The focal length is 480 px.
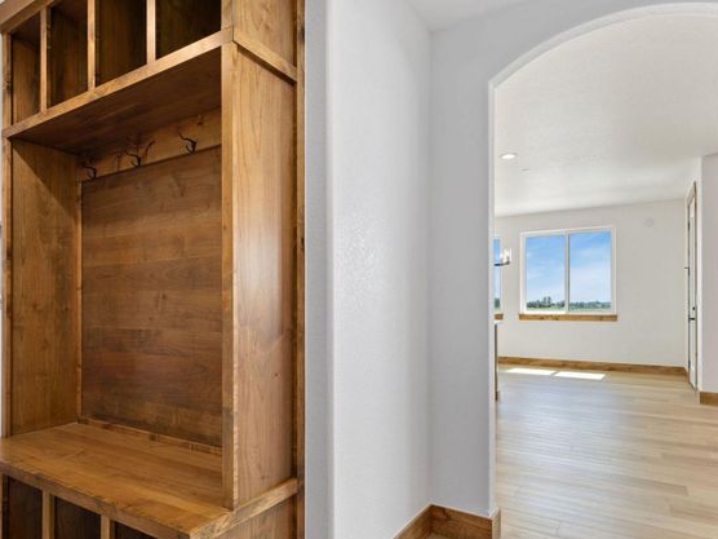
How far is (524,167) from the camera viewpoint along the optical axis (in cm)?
570

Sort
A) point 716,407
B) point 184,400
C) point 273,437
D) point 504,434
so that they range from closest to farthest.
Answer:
point 273,437 < point 184,400 < point 504,434 < point 716,407

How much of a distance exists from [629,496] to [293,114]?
2.60 meters

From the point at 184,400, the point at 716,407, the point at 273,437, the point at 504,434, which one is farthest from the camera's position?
the point at 716,407

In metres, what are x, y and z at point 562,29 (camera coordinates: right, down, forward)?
(0.84, -0.99, 2.12)

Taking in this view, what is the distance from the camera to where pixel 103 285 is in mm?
2173

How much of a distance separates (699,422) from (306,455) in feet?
13.9

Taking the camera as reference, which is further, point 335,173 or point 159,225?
point 159,225

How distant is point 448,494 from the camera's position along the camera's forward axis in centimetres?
214

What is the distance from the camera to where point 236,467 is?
4.34ft

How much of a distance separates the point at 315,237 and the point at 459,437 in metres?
1.18

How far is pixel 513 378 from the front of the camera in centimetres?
693

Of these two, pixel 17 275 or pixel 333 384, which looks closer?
pixel 333 384

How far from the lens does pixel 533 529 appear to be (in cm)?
220

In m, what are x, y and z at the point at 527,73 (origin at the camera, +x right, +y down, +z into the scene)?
(1.11, -1.29, 3.35)

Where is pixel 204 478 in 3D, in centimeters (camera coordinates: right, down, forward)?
(-51, 69, 153)

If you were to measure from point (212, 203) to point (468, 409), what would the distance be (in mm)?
1399

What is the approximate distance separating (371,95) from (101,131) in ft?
3.72

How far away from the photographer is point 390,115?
6.52 feet

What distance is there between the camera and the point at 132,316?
2.05 m

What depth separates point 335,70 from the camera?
5.39 feet

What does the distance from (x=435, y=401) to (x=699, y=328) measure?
4.62 meters
